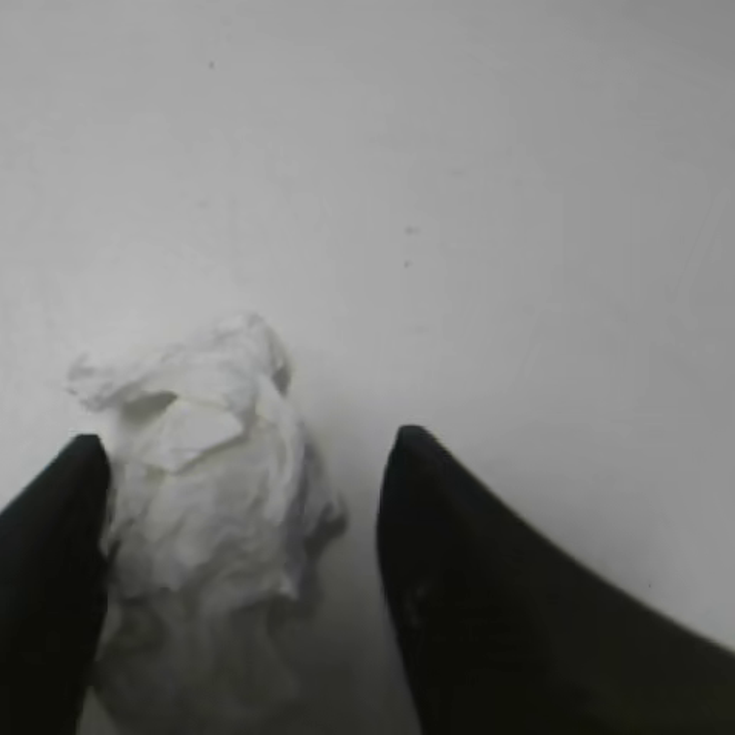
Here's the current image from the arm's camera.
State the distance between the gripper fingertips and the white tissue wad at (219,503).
2.6 centimetres

